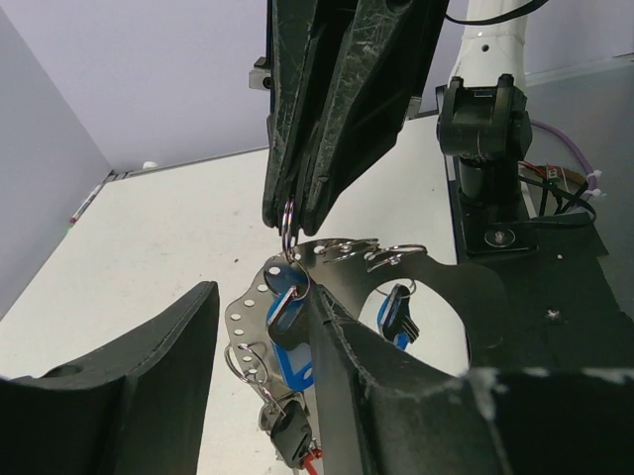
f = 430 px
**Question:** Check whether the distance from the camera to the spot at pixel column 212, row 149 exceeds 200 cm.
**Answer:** No

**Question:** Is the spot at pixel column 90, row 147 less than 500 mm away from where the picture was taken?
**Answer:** No

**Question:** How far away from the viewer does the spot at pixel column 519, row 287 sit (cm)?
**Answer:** Roughly 44.3 cm

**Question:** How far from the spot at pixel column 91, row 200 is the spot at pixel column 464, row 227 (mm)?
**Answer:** Roughly 774 mm

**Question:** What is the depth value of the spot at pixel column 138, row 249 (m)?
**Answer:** Roughly 0.691 m

